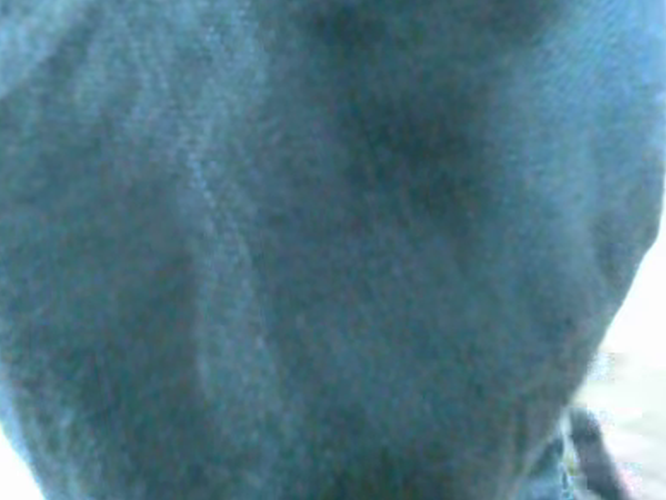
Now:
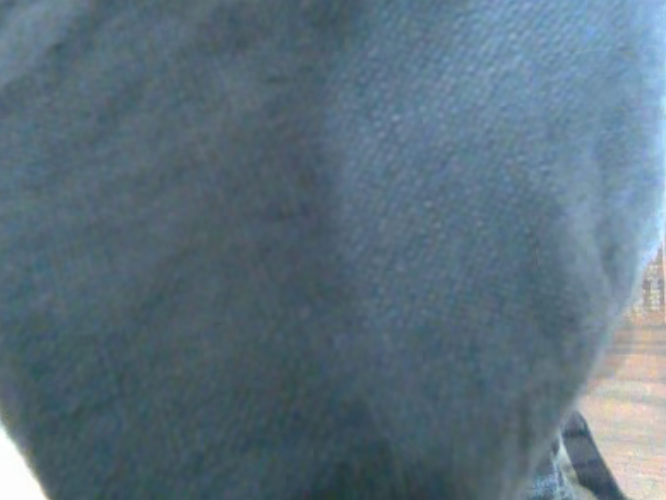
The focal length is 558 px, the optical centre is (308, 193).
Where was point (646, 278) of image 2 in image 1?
hidden
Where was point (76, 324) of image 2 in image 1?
moved
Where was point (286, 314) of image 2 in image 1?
moved
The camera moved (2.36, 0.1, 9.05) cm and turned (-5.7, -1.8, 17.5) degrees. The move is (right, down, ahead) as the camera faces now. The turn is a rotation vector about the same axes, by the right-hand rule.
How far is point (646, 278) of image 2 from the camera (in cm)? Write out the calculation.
Same point in image 1: hidden, so can't triangulate
Estimated depth ≈ 15.5 cm
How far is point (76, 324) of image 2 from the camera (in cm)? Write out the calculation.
Same point in image 1: it moved, so can't triangulate
Estimated depth ≈ 6.1 cm
